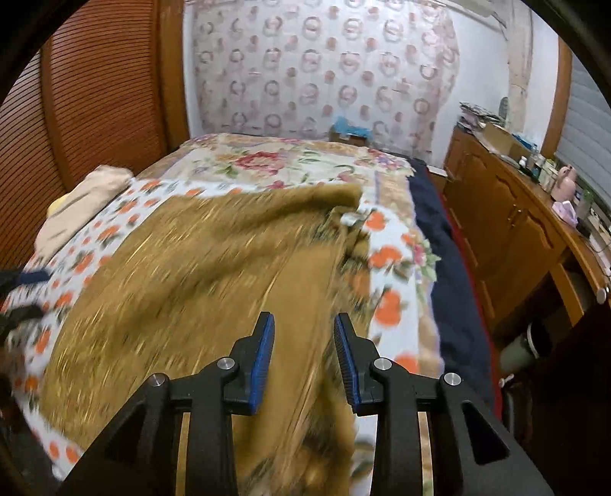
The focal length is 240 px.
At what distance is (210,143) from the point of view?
117.1 centimetres

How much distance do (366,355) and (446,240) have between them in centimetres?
79.1

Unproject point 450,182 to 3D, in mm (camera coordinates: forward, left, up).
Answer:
(1581, -1185, 632)

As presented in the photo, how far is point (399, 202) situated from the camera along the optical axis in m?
0.863

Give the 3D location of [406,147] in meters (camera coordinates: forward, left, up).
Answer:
(1.666, -0.842, 0.936)

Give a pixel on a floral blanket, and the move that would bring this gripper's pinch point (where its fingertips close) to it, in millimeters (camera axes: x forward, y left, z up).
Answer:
(275,160), offset (921, 136, 513)

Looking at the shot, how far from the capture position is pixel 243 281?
194 mm

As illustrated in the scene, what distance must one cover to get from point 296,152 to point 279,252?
3.477ft

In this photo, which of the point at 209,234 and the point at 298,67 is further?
the point at 298,67

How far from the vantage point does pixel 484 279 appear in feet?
3.530

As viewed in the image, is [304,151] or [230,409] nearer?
[230,409]

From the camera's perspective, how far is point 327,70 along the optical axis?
1.389 metres

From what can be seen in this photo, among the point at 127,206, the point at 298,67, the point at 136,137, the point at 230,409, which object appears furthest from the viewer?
the point at 298,67

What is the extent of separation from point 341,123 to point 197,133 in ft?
4.458

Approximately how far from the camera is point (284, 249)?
0.219 meters

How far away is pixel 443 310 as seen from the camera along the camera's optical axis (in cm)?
51.7

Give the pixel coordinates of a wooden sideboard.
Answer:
(508, 229)

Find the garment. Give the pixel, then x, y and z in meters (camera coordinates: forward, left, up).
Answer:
(198, 274), at (0.190, 0.091, -0.012)

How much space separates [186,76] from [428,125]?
6.896 ft

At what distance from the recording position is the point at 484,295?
104.3 centimetres
